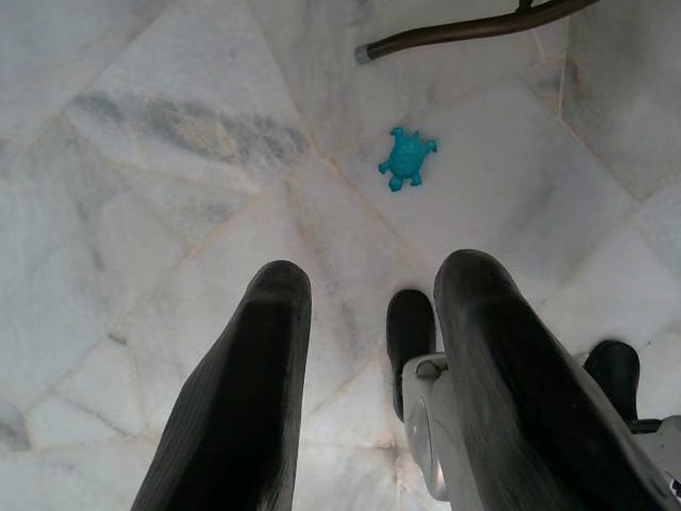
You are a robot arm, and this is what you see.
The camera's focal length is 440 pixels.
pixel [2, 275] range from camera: 70.3 centimetres.
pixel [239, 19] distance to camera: 66.7 centimetres.
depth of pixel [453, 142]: 63.9 centimetres.
